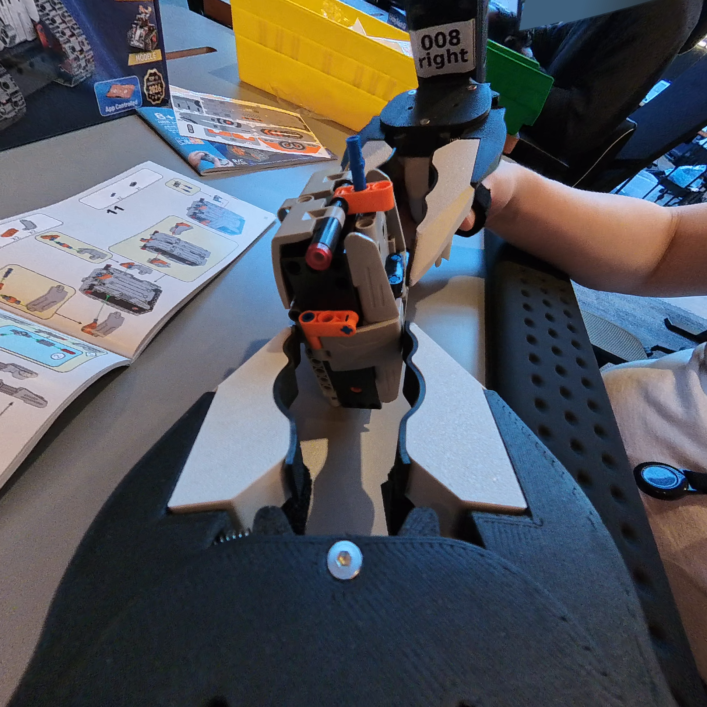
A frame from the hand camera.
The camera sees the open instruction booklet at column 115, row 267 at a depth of 7 in.
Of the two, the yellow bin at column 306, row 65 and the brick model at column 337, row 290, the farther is the yellow bin.
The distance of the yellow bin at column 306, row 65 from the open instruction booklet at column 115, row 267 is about 17 in.
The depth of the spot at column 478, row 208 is 8 in.
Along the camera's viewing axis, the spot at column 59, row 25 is 9 in out.
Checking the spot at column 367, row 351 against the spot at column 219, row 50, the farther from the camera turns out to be the spot at column 219, row 50.
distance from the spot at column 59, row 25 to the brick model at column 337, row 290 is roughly 13 in
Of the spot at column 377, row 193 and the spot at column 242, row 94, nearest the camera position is the spot at column 377, row 193.
